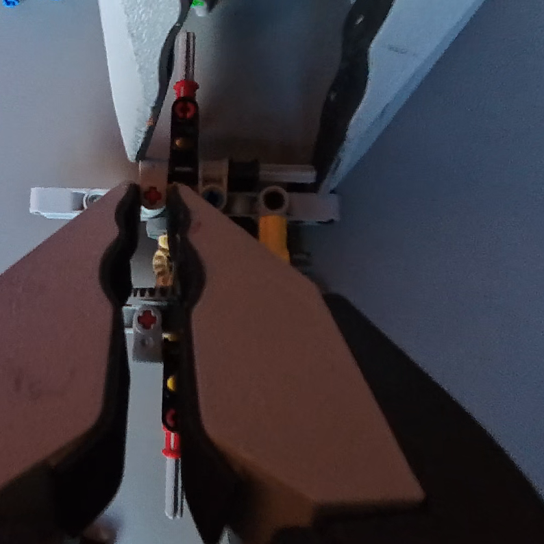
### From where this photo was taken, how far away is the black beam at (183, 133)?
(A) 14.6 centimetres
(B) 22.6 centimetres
(A) 14.6 centimetres

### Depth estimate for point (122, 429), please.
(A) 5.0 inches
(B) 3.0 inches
(B) 3.0 inches

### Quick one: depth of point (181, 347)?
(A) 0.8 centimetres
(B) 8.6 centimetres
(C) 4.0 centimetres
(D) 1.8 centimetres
(B) 8.6 centimetres

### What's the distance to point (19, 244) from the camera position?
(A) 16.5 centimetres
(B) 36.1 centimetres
(A) 16.5 centimetres

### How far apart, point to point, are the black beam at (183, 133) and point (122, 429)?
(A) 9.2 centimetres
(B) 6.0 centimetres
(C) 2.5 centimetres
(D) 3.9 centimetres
(A) 9.2 centimetres

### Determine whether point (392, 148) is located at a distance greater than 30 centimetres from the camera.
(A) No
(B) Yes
(A) No

